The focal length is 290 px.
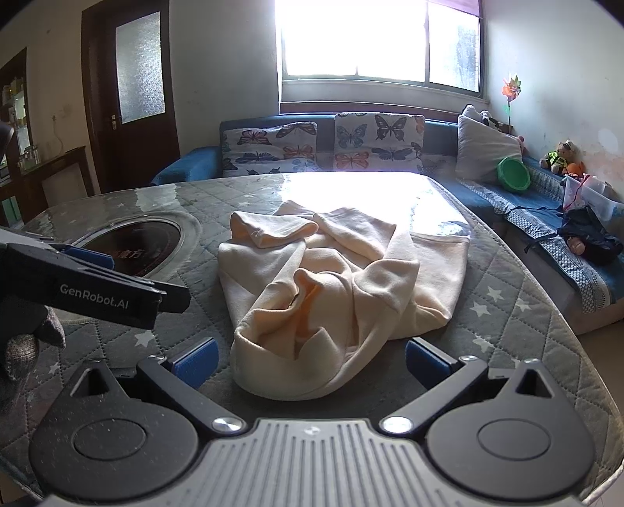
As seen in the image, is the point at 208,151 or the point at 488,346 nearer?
the point at 488,346

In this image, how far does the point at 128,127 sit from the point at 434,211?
2537 millimetres

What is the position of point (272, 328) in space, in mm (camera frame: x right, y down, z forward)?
(-28, 40, 198)

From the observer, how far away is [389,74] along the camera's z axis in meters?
2.221

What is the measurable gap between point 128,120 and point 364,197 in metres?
2.535

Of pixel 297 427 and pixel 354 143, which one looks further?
pixel 354 143

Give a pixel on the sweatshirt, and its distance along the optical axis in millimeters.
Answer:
(332, 288), 211 millimeters

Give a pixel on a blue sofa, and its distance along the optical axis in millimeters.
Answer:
[194,167], 1355 millimeters

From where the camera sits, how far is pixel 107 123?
182.6cm

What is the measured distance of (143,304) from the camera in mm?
116

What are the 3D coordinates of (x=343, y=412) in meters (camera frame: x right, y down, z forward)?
(0.020, 0.095, 0.176)

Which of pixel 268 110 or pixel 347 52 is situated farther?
pixel 347 52

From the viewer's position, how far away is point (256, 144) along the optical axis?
1.670m

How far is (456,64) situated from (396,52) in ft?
2.141

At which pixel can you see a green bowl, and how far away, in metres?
(514, 173), 1.539 metres

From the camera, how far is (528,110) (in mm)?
1640

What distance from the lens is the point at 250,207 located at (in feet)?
1.601

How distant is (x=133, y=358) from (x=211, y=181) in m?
0.524

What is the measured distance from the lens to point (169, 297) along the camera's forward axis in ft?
0.541

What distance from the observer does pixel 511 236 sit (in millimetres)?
1331
